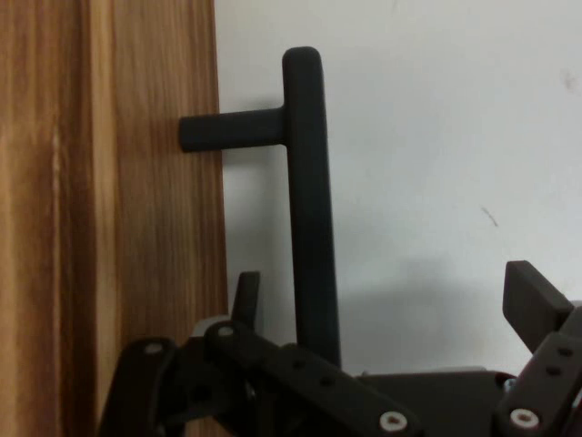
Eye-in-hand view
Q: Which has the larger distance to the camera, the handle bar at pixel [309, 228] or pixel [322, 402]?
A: handle bar at pixel [309, 228]
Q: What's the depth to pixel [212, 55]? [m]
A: 0.265
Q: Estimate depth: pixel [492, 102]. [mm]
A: 251
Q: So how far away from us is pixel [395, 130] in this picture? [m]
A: 0.258
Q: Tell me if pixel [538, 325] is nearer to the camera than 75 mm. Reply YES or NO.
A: NO.
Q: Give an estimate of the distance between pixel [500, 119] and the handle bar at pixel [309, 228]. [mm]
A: 113
